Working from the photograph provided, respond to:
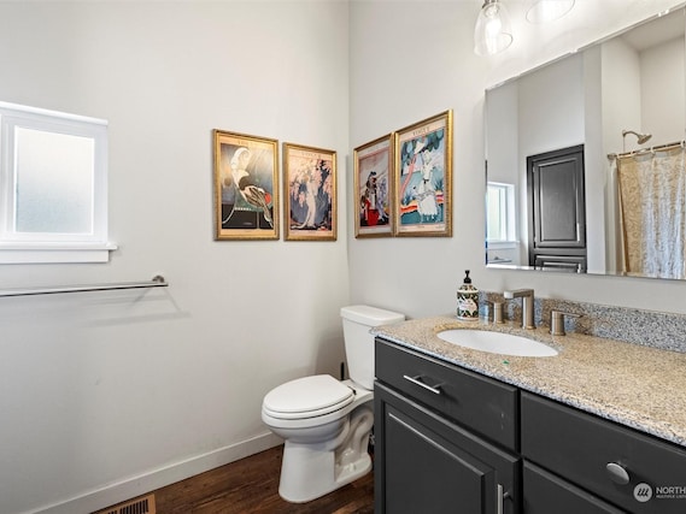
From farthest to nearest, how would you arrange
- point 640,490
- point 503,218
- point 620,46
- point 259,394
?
point 259,394 → point 503,218 → point 620,46 → point 640,490

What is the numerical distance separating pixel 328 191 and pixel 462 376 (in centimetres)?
157

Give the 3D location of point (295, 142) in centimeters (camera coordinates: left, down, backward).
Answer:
(30, -72, -209)

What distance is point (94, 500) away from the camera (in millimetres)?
1499

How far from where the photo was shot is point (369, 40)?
209 cm

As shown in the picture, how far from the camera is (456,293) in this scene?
1564mm

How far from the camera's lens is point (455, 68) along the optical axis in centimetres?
157

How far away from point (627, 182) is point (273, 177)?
163 cm

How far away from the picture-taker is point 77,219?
1.53 metres

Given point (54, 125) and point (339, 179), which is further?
point (339, 179)

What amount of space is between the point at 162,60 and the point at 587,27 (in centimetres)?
182

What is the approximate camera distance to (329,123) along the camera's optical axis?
2.23m

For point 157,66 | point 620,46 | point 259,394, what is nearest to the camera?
point 620,46

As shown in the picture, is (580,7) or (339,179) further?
(339,179)

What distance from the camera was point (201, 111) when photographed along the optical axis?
177 centimetres

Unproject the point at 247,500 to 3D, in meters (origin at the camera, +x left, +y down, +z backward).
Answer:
(0.45, 1.16, -1.58)

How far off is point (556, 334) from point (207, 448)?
178 centimetres

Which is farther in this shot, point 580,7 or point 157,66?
point 157,66

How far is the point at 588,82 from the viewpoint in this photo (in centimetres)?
114

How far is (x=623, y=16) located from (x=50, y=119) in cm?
221

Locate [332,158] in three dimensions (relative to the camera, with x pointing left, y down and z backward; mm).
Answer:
(74, -663, -2239)

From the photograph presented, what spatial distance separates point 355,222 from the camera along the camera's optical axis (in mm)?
2220

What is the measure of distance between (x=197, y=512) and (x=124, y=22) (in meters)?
2.30
